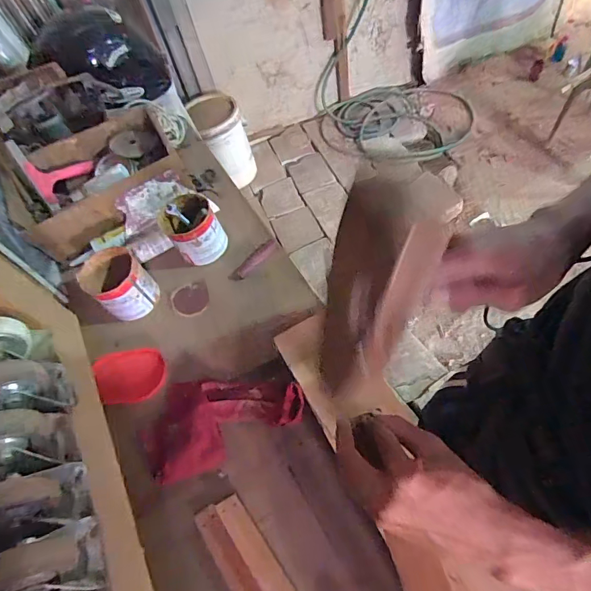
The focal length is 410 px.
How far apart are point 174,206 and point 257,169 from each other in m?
1.301

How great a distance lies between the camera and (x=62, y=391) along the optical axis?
0.518 m

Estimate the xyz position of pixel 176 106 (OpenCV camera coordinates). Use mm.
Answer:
(-359, -578, 1295)

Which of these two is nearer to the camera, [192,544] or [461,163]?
[192,544]

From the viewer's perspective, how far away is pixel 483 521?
28.0 centimetres

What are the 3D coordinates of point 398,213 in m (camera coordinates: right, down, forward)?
(0.486, -0.383, 1.904)

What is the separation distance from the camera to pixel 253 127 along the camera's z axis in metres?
2.191

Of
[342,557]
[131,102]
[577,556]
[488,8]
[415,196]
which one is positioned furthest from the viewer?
[488,8]

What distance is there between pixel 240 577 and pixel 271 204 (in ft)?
5.545

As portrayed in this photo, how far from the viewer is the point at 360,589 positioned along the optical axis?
0.536 meters

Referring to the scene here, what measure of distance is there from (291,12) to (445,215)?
3.811ft

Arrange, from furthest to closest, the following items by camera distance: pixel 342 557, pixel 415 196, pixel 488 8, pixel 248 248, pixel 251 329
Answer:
pixel 488 8 > pixel 415 196 > pixel 248 248 > pixel 251 329 > pixel 342 557

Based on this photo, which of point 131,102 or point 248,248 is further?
point 131,102

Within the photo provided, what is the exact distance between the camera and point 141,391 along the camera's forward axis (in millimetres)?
772

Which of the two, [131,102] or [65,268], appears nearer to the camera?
[65,268]

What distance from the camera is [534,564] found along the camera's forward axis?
0.275 m

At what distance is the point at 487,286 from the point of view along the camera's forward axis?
0.986 feet

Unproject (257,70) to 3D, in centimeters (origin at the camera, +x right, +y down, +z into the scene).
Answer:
(-17.7, -108.0, 200.9)

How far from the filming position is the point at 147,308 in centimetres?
83.6

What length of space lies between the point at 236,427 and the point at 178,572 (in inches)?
8.09

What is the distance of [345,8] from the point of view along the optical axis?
1.964 metres

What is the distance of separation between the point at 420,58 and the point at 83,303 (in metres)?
2.296

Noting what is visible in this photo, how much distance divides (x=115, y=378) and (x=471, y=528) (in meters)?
0.678
